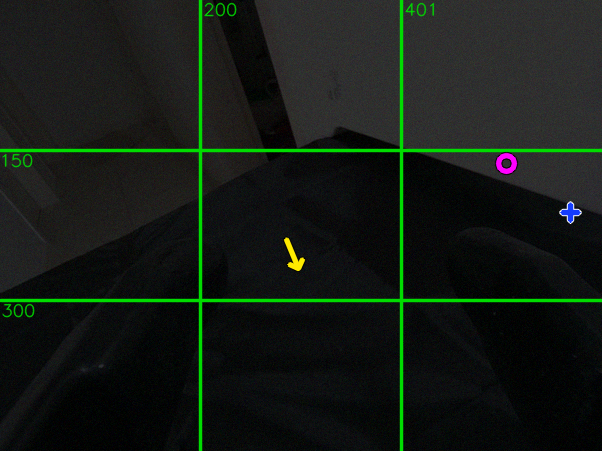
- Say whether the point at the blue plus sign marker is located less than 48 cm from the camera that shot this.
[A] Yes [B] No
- A
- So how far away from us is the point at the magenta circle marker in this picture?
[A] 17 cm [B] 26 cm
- B
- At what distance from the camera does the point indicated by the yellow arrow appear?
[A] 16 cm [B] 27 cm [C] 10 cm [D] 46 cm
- B
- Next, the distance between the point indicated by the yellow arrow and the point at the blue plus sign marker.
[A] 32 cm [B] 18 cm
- B
